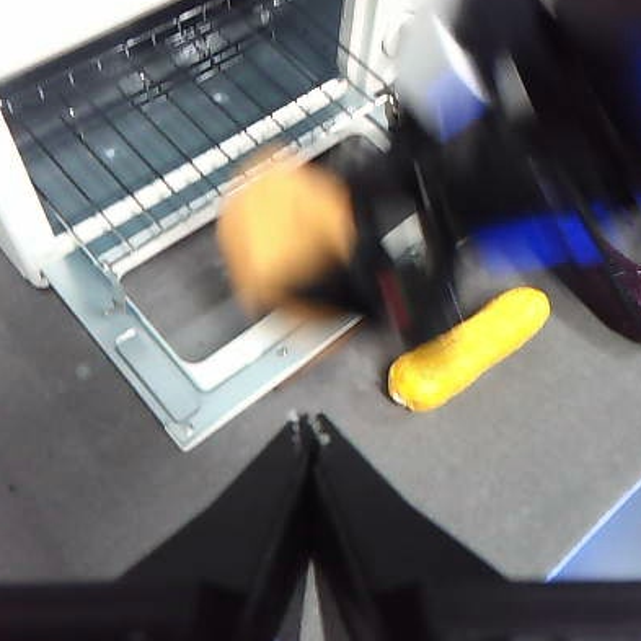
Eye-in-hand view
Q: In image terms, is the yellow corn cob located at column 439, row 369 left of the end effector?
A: No
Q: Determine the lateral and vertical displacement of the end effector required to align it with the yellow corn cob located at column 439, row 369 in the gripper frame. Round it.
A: Right by 8 cm, down by 14 cm
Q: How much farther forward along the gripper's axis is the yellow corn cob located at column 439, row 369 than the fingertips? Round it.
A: ~32 cm
